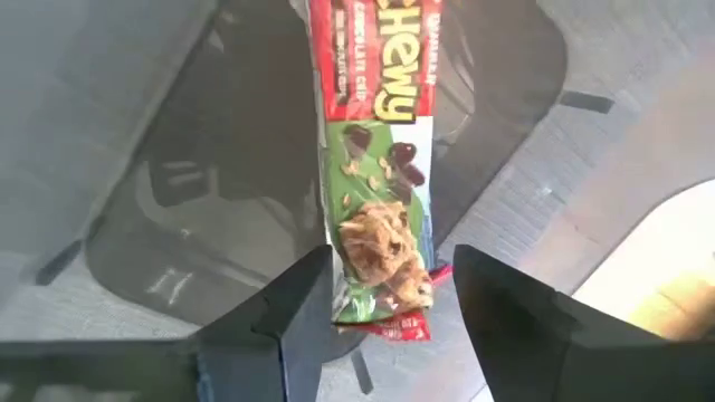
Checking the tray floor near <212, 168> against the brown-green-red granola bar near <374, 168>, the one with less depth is the brown-green-red granola bar.
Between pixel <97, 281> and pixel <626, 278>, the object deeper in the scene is pixel <626, 278>.
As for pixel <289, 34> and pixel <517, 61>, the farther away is pixel <517, 61>.
